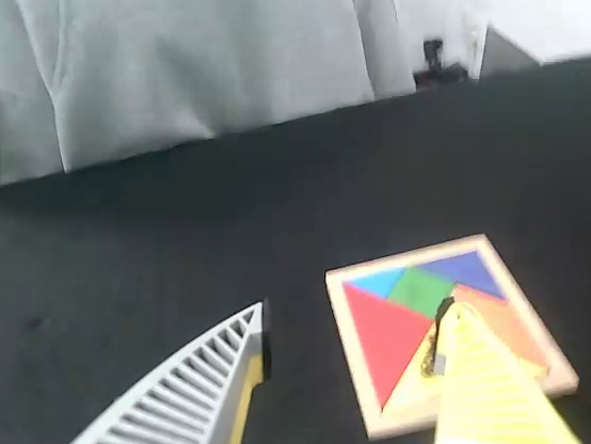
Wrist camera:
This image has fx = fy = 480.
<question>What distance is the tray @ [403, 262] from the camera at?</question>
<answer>about 36.1 centimeters</answer>
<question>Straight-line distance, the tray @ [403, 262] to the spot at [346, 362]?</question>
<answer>about 9.1 centimeters</answer>
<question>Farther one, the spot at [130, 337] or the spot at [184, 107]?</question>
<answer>the spot at [184, 107]</answer>
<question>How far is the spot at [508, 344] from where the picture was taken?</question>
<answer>about 30.0 centimeters</answer>
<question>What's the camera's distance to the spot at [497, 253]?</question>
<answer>about 35.2 centimeters</answer>
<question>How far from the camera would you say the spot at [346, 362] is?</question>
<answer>about 31.3 centimeters</answer>
